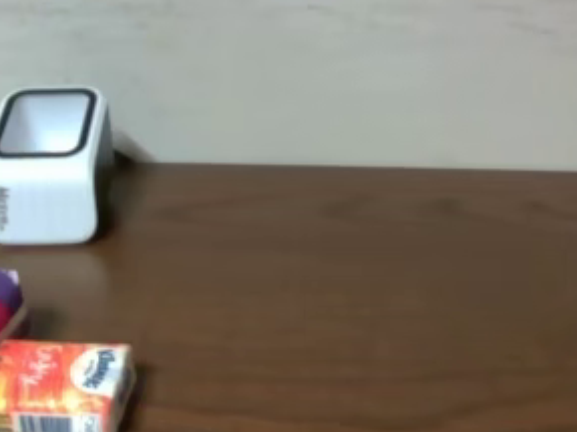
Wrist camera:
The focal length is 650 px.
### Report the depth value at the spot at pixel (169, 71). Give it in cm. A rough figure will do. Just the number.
59

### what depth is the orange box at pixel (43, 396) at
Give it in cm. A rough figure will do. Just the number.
29

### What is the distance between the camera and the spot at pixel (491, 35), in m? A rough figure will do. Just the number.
0.56

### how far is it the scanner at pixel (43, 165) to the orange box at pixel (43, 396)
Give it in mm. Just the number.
217

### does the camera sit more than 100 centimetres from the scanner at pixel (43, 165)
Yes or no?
no

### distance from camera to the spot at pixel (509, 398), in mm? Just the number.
339

